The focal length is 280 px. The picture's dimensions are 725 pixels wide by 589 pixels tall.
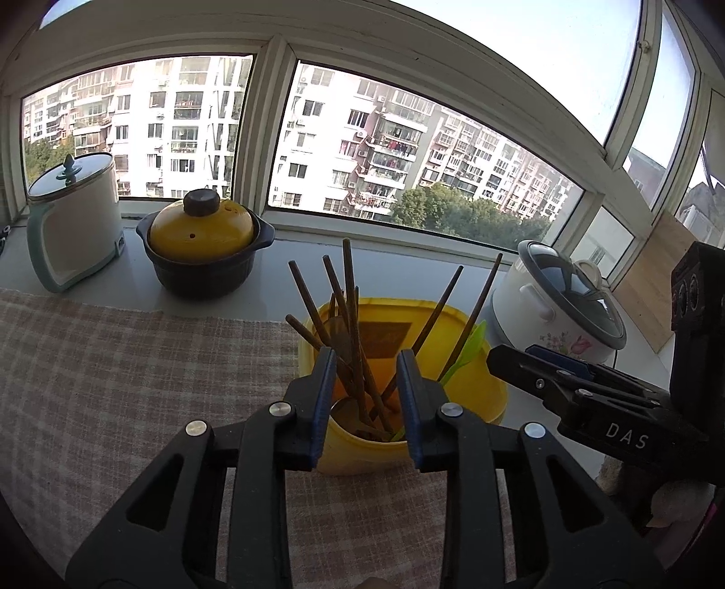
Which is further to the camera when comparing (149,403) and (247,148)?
(247,148)

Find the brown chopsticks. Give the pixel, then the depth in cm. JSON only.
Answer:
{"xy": [349, 317], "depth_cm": 17.4}

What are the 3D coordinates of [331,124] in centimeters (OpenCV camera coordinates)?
(-5.5, -27.7, 42.0)

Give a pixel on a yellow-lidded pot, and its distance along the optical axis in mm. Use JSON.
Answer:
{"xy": [204, 245], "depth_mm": 277}

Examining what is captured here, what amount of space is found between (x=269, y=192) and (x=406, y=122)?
0.930 feet

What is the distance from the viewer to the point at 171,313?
0.953ft

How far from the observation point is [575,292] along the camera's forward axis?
35.1cm

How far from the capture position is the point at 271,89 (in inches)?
12.66

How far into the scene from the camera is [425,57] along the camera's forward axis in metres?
0.307

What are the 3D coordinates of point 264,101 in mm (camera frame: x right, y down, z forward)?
(-146, -271, 326)

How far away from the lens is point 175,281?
0.922 ft

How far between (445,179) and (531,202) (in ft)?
0.954

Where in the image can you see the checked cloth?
(113,363)

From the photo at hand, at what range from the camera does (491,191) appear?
22.91 inches

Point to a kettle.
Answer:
(73,222)

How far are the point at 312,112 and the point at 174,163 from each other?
0.269 m

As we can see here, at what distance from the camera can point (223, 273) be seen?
30.2 cm

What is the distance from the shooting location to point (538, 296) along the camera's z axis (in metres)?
0.342

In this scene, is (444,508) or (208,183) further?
(208,183)

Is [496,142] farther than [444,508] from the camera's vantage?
Yes

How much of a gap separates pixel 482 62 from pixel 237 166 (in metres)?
0.443
